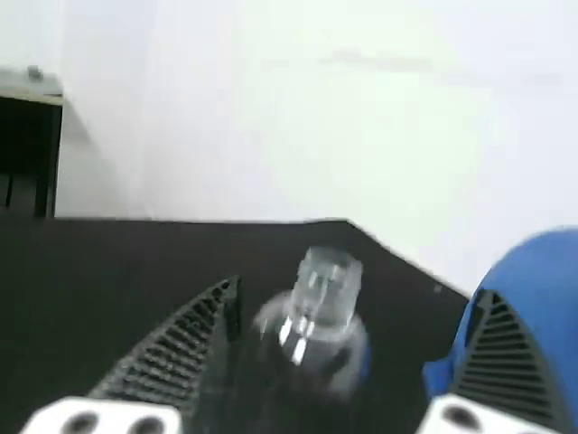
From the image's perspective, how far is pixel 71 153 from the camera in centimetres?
157.2

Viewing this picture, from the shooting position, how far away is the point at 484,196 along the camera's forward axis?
44.3 cm

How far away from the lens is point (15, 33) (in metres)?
1.41

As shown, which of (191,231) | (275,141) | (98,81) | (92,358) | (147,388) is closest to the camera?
(147,388)

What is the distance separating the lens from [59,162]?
1572 mm

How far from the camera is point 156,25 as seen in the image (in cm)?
135.9

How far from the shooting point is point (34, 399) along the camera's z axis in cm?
18.7

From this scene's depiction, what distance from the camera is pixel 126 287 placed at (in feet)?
0.95

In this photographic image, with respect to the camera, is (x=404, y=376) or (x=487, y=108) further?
(x=487, y=108)

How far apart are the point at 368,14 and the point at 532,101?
0.29 m

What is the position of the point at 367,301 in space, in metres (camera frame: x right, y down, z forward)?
(0.073, 0.077, 0.356)

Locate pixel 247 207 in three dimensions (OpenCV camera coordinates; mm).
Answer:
(-77, -11, 881)

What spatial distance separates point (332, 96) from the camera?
26.05 inches

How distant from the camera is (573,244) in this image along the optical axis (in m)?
0.25

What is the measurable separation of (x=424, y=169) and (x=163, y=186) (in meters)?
1.03

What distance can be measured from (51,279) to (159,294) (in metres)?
0.07

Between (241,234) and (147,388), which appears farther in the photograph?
(241,234)

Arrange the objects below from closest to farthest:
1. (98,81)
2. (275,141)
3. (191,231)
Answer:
(191,231)
(275,141)
(98,81)

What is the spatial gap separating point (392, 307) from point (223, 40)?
86.3cm

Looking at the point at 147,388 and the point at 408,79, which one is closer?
the point at 147,388

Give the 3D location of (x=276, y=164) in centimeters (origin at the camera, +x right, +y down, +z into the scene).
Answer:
(-1.3, -9.4, 79.2)

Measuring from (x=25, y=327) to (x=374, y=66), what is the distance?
1.736ft

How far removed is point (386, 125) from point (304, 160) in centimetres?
18.7
